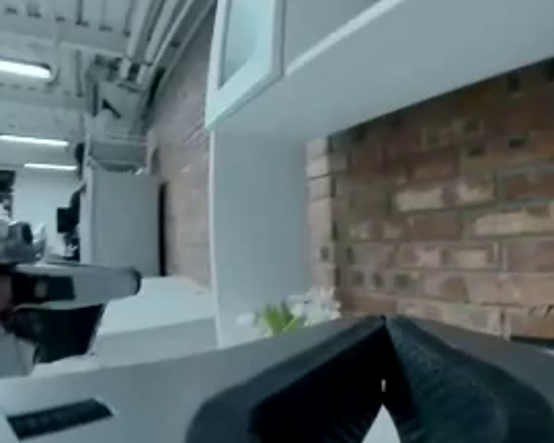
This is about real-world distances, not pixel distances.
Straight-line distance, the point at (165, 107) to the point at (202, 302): 2.226 m.
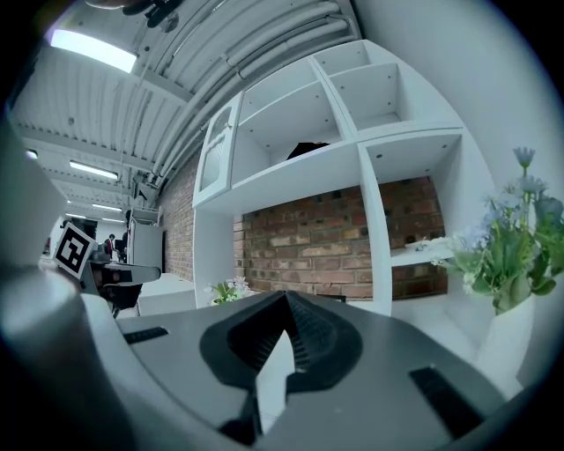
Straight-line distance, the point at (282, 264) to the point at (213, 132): 0.827 m.
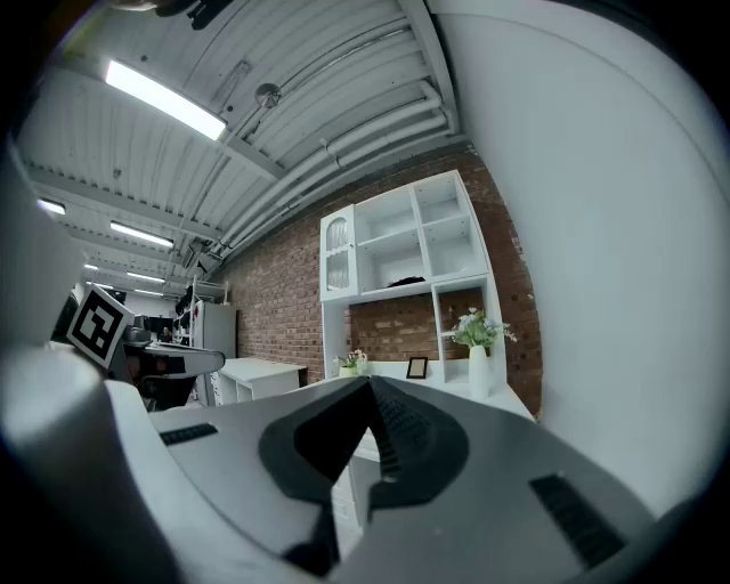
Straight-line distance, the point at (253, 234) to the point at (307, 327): 1.740 m.
